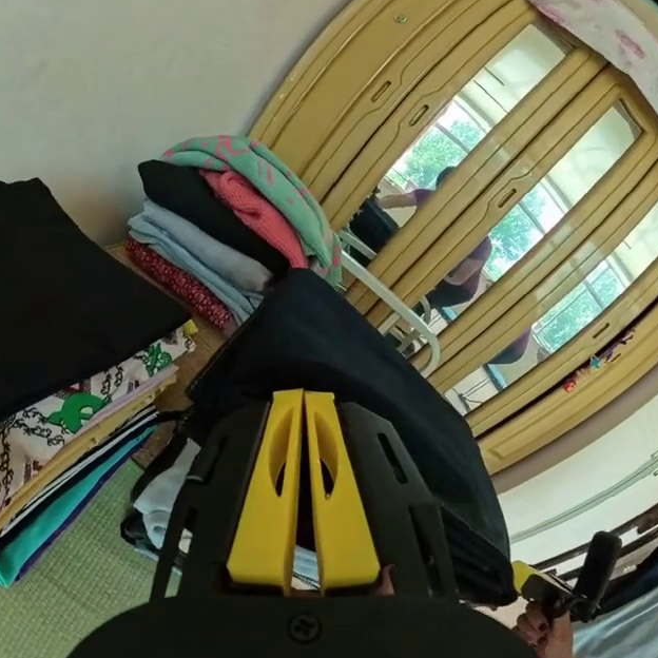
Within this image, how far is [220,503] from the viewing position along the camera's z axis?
6.6 cm

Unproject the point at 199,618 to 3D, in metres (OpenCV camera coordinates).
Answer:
(-0.024, 0.053, 0.034)

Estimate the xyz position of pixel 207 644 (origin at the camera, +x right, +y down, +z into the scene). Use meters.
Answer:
(-0.022, 0.055, 0.029)

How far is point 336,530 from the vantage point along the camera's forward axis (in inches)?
2.45

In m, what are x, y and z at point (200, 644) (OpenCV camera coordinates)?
(-0.023, 0.055, 0.029)

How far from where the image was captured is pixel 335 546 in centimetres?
5.8

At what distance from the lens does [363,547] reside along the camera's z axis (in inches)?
2.29

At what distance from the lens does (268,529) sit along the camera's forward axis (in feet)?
0.199

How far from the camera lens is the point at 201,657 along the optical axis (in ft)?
0.088

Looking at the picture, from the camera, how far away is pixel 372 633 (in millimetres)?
34

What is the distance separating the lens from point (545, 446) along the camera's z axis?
132.4 cm

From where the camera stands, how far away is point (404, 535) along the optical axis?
0.061 metres
